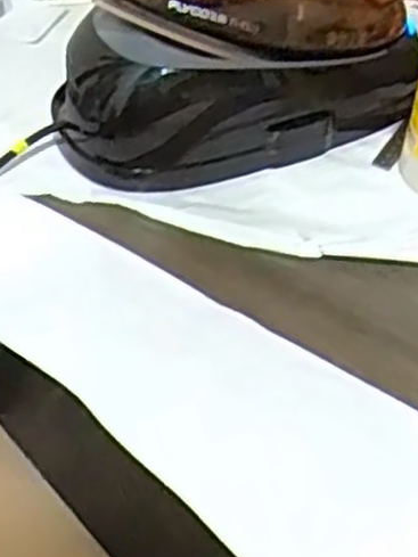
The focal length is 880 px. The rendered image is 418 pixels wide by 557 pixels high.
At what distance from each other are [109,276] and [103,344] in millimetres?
50

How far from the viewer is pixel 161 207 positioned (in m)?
0.632

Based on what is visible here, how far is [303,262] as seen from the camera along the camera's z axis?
58.5 centimetres

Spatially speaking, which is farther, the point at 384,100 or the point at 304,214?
the point at 384,100

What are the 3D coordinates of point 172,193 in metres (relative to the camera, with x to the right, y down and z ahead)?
(-0.027, -0.062, 0.639)

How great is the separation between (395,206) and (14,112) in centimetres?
30.8

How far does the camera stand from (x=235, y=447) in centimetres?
51.6

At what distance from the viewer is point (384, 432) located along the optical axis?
0.502 m

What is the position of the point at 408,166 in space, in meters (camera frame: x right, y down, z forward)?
(0.147, -0.083, 0.658)

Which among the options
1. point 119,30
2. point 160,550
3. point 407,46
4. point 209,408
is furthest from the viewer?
point 407,46

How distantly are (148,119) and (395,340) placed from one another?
23.6cm

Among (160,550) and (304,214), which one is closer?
(160,550)

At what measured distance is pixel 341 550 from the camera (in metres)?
0.484

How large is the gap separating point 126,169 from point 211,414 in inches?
8.35

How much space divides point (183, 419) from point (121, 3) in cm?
28.8

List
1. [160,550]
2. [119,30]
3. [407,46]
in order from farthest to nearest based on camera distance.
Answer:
[407,46] → [119,30] → [160,550]

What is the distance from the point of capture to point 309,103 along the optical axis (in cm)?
67.9

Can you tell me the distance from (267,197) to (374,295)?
0.120 metres

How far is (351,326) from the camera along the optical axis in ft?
1.792

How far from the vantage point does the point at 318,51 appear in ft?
2.094

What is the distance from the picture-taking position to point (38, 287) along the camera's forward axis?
569 millimetres

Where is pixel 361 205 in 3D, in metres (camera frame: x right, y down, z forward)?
(0.108, -0.052, 0.630)

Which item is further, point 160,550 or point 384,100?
point 384,100
